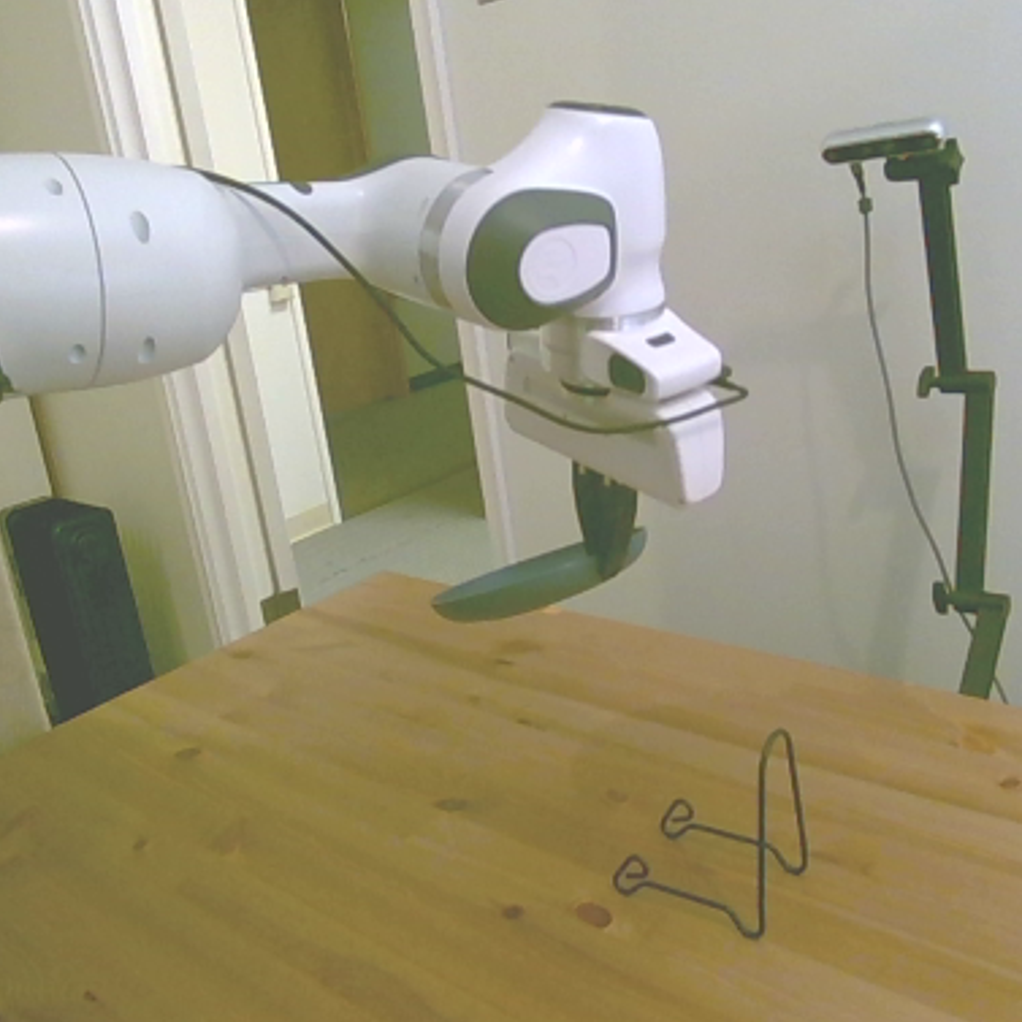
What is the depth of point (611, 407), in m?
0.737
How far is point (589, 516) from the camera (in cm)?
80.5
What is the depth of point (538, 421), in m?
0.807
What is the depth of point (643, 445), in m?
0.718
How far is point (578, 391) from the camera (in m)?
0.735
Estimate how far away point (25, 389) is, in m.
0.467
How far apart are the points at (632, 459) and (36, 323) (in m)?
0.402
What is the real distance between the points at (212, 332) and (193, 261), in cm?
3.8
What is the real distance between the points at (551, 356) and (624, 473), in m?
0.097
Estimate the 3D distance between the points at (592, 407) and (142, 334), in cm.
35.3
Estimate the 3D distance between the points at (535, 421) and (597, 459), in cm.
7.1
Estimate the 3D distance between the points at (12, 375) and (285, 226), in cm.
22.0
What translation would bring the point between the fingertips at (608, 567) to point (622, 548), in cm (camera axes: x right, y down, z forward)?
0.9, -1.6, -1.8
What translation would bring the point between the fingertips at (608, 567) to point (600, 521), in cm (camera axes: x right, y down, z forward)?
-0.8, -3.8, -3.0
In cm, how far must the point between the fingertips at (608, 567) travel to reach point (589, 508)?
5.6
